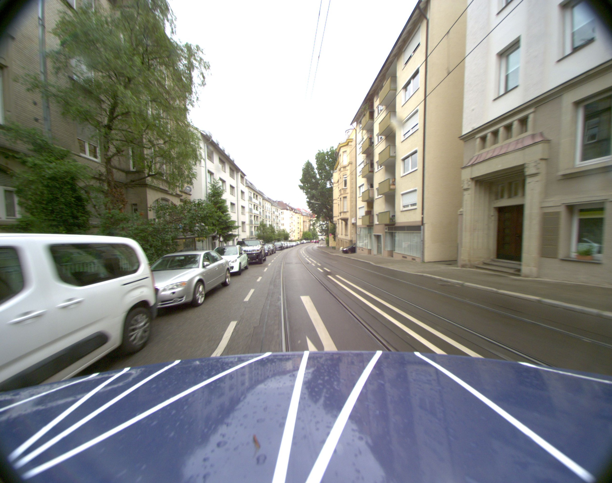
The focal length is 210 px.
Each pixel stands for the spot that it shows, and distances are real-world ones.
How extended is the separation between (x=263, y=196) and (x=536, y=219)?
62028mm

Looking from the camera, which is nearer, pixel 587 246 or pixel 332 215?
pixel 587 246

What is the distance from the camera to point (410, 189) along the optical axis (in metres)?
15.4

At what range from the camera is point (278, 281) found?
29.8ft

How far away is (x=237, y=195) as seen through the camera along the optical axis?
3764cm

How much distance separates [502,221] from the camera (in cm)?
969

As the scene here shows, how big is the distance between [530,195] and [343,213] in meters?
25.7

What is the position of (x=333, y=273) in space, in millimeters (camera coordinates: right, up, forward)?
(1324, -1534, 11035)

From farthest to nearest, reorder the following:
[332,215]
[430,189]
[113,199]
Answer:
[332,215]
[430,189]
[113,199]

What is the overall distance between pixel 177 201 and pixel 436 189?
1871cm

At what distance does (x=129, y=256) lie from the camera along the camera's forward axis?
139 inches

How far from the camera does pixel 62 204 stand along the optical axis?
9.07m

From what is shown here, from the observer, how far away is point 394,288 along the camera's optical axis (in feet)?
24.6

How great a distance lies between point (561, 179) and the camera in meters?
6.94

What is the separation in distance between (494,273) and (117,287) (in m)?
12.4

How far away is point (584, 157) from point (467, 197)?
3458 millimetres

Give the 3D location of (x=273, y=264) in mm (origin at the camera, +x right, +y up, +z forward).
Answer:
(-2696, -1580, 16975)

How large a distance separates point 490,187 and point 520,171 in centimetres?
170

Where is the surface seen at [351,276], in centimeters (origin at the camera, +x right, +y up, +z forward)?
(207, -155, 1006)

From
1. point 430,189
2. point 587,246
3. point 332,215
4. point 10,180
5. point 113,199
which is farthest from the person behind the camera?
point 332,215

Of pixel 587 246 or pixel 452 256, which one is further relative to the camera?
pixel 452 256

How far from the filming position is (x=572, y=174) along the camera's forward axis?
6.55 meters

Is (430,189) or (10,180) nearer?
(10,180)
